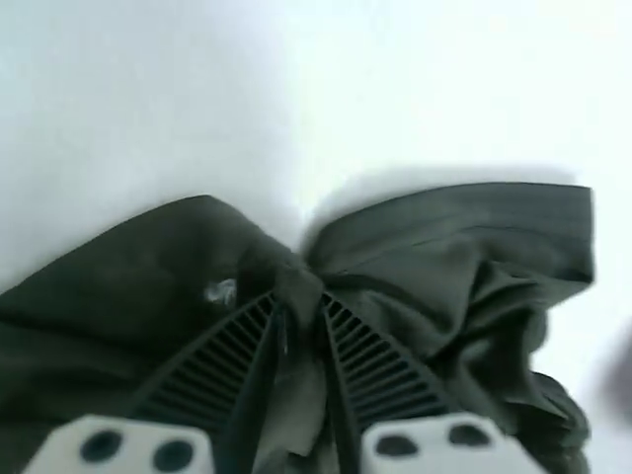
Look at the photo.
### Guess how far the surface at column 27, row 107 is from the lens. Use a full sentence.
The range from the camera to the surface at column 27, row 107 is 15.1 centimeters.

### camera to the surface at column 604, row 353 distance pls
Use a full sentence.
The surface at column 604, row 353 appears at a camera distance of 17.1 centimeters.

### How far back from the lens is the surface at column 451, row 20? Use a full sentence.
Judging by eye, the surface at column 451, row 20 is 14.0 centimeters from the camera.

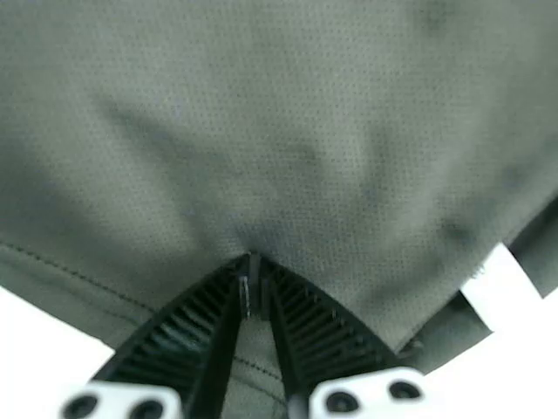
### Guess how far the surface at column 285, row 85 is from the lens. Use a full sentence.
The range from the camera to the surface at column 285, row 85 is 10.5 centimeters.

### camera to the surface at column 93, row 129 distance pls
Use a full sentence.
The surface at column 93, row 129 appears at a camera distance of 11.4 centimeters.

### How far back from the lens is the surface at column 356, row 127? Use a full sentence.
Judging by eye, the surface at column 356, row 127 is 10.8 centimeters from the camera.

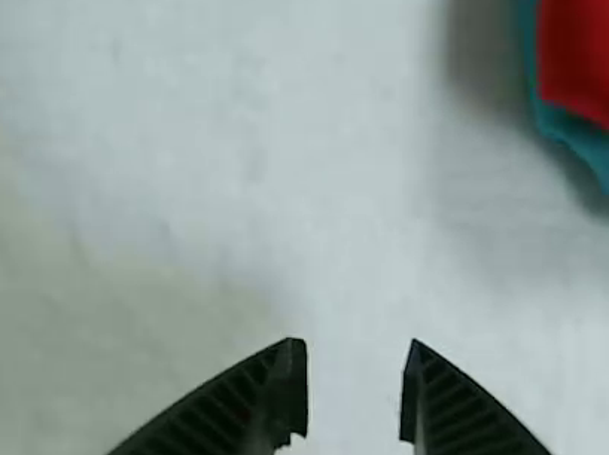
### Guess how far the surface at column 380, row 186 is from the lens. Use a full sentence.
The range from the camera to the surface at column 380, row 186 is 17.9 centimeters.

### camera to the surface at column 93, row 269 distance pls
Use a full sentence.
The surface at column 93, row 269 appears at a camera distance of 17.3 centimeters.

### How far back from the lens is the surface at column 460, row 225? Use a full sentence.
Judging by eye, the surface at column 460, row 225 is 17.8 centimeters from the camera.

